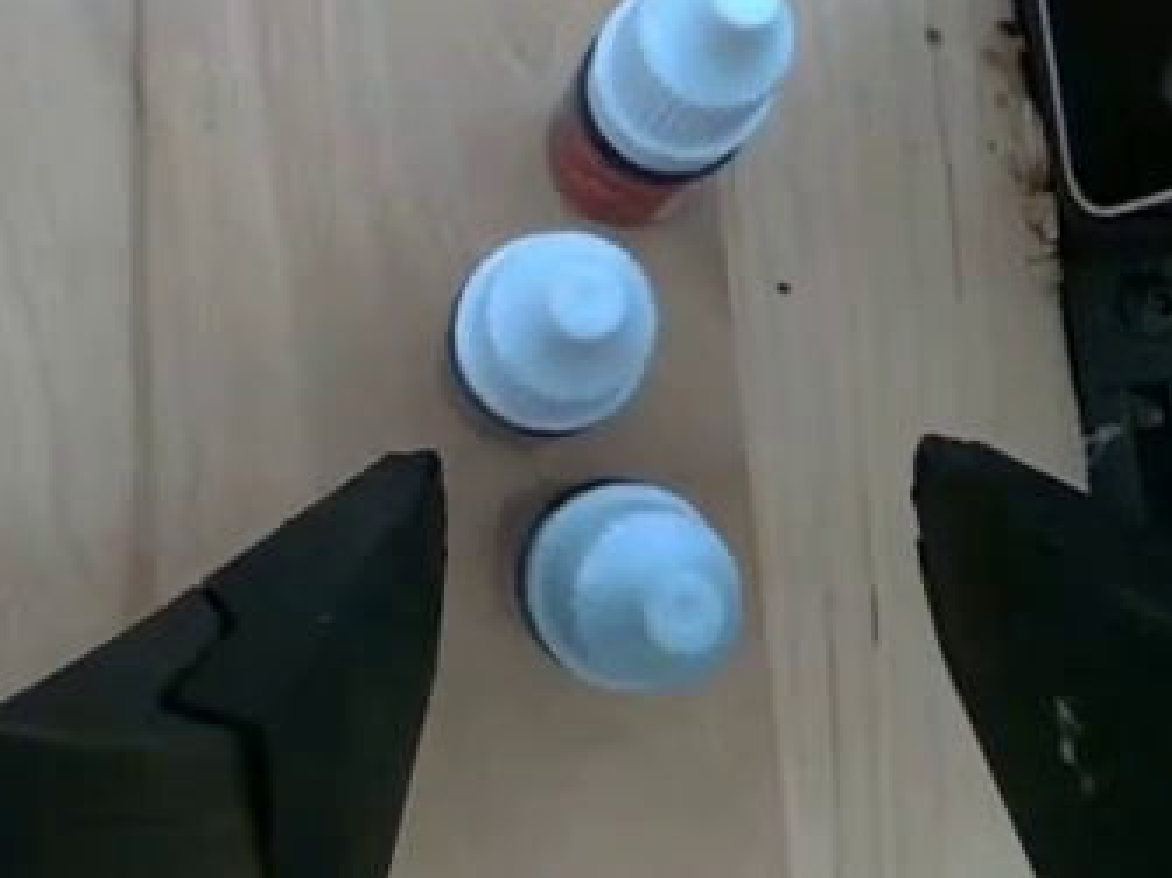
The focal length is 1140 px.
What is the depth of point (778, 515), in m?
0.135
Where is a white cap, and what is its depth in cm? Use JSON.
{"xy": [634, 599], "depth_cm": 8.5}
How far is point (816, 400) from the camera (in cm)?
13.8
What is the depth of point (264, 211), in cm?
13.0
